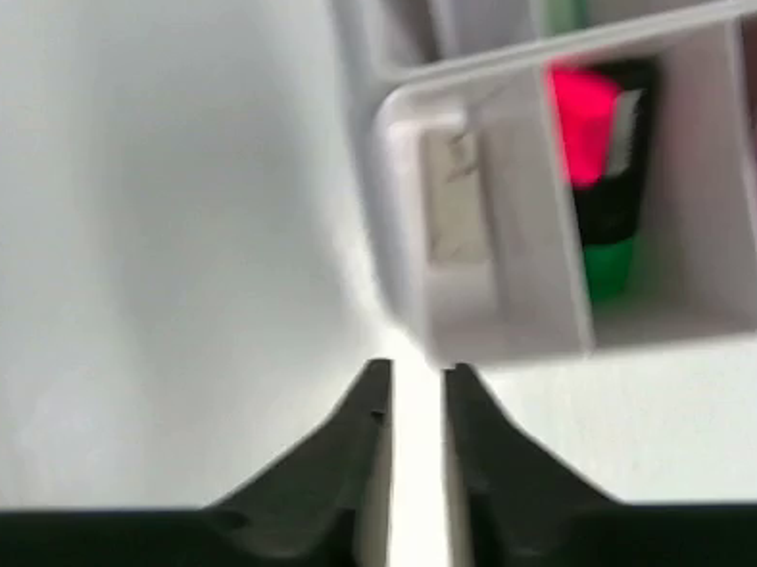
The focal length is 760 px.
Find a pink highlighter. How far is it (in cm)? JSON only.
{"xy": [585, 97], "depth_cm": 23.5}
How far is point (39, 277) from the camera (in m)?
0.290
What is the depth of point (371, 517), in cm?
9.0
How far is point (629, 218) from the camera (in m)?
0.287
